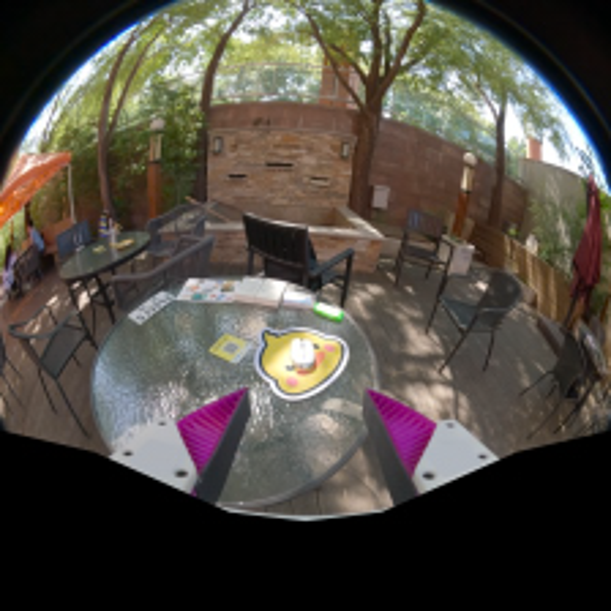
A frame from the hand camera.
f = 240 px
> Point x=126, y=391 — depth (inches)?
approximately 15.9 inches
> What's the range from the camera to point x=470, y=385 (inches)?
approximately 54.1 inches
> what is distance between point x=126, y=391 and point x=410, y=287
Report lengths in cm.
approximately 275.5 centimeters
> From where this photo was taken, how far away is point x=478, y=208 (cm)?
approximately 427.1 centimeters
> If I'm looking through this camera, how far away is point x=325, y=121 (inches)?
approximately 130.5 inches
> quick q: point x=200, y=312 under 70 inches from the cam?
yes
